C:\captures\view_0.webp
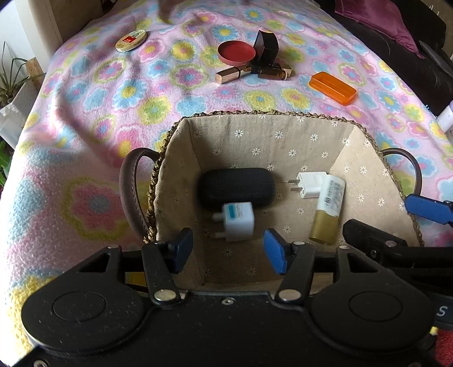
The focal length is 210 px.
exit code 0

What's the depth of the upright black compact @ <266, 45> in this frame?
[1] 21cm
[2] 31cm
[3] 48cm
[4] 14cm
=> [2] 31cm
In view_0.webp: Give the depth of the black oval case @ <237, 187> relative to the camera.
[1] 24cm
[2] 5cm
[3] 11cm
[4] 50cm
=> [1] 24cm
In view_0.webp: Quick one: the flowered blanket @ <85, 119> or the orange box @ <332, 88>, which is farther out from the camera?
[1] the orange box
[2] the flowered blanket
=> [1] the orange box
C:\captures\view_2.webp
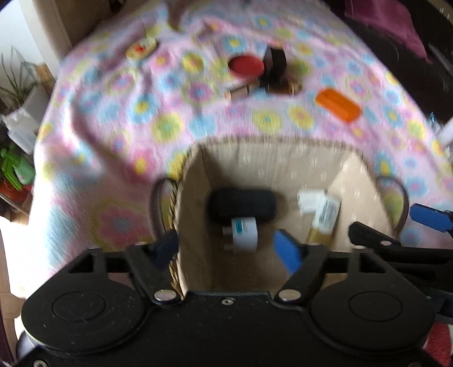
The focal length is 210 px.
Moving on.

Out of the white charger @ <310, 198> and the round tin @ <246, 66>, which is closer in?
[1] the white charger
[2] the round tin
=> [1] the white charger
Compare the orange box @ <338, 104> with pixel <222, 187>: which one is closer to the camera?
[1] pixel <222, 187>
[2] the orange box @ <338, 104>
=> [1] pixel <222, 187>
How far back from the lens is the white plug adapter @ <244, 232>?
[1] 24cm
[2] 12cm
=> [1] 24cm
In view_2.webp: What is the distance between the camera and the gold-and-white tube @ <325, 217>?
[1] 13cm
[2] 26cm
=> [2] 26cm
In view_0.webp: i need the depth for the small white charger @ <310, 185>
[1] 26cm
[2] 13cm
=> [1] 26cm
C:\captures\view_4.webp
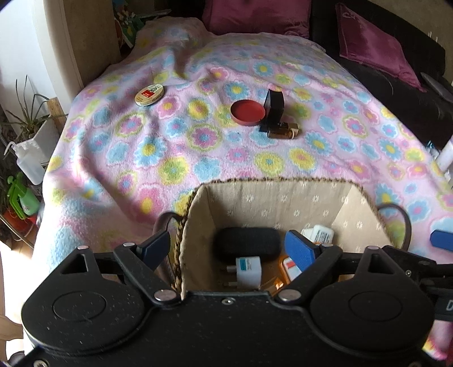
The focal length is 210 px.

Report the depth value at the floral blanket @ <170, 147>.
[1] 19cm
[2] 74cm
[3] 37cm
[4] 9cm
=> [3] 37cm
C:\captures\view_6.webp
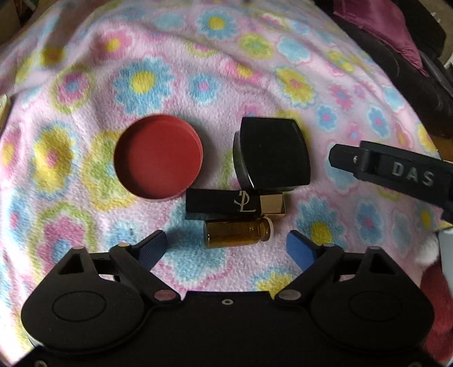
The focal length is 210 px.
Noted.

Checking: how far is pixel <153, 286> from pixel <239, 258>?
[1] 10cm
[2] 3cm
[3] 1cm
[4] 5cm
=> [1] 10cm
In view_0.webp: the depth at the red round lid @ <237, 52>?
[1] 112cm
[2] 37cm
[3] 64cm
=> [2] 37cm
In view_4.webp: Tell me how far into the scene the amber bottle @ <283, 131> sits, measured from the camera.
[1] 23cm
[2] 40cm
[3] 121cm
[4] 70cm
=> [2] 40cm
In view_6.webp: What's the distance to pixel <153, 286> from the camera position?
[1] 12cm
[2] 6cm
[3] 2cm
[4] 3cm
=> [2] 6cm
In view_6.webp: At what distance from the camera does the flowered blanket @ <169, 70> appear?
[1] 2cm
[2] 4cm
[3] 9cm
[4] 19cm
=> [4] 19cm
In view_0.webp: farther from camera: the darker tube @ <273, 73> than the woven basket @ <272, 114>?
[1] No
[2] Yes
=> [2] Yes
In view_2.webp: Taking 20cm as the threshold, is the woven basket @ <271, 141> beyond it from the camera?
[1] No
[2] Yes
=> [2] Yes
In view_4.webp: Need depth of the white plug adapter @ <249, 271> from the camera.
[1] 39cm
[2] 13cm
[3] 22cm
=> [3] 22cm
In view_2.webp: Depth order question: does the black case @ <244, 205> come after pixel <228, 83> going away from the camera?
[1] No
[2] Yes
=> [1] No
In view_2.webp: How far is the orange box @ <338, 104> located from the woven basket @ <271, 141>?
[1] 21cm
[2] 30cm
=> [1] 21cm
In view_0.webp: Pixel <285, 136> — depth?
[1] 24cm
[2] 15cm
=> [1] 24cm
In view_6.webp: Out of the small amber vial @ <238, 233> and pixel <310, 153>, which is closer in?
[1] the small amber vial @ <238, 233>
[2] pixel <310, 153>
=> [1] the small amber vial @ <238, 233>
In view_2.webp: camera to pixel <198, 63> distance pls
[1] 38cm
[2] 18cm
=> [1] 38cm
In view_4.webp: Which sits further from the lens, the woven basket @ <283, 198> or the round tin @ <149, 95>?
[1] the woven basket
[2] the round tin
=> [2] the round tin
